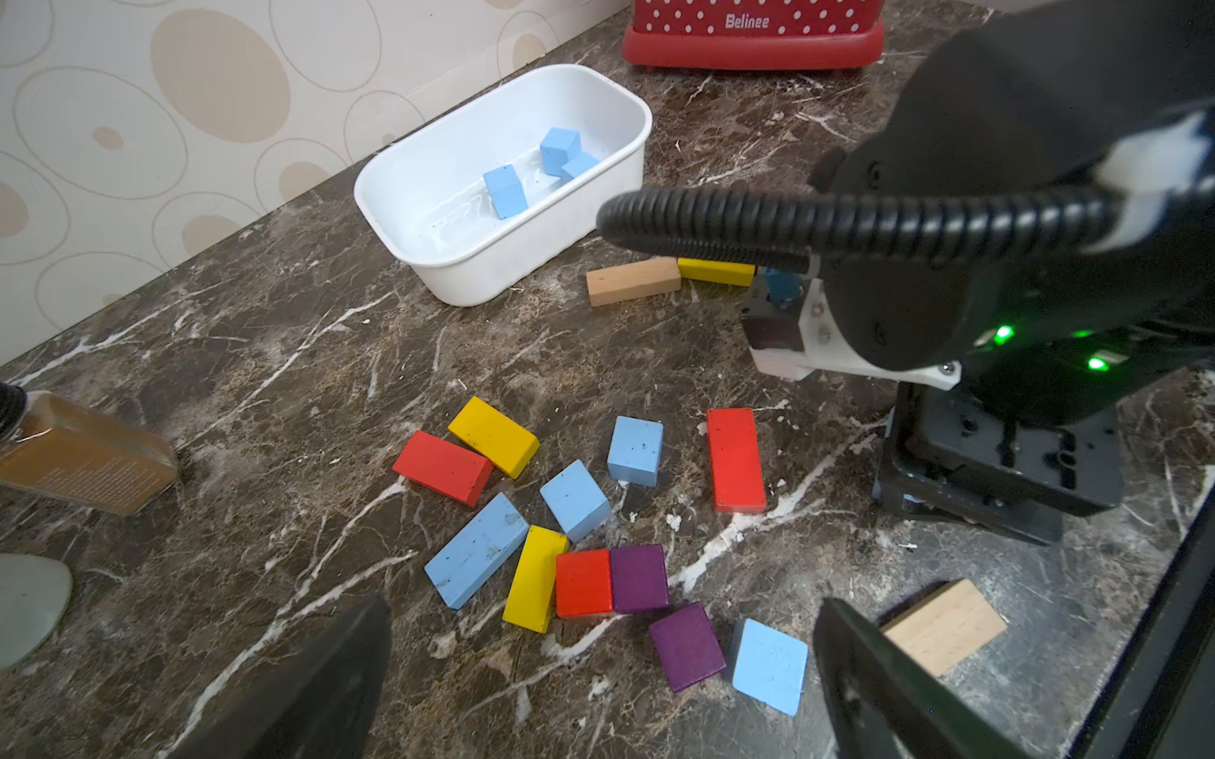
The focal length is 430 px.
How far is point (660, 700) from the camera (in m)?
0.22
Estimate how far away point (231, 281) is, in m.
0.42
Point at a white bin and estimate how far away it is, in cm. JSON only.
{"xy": [470, 251], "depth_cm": 30.5}
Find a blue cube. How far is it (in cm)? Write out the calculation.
Location: (635, 451)
Edge pixels: (610, 446), (659, 455)
Apparent size = √((659 − 610)² + (455 − 446)²) = 50 px
True size ≈ 3.0 cm
Depth = focal length × true size / apparent size = 430 × 3.0 / 50 = 25.8 cm
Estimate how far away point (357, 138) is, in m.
0.52
